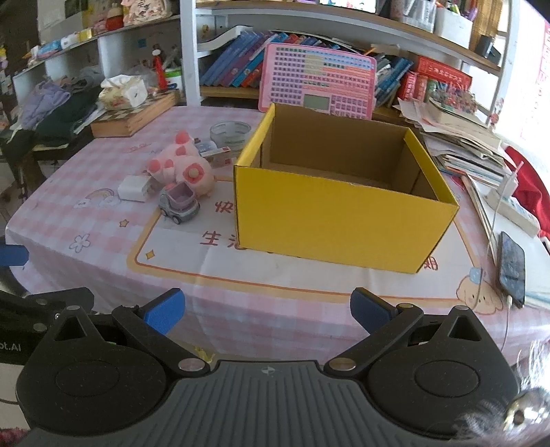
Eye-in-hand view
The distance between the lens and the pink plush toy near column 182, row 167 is 0.35 m.
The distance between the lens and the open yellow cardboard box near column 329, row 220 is 0.26 m.
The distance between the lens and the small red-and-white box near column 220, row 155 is 0.44 m.
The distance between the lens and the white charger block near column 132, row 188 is 0.37 m.
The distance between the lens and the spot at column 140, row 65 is 0.69 m.
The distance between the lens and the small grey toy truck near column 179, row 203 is 0.33 m.
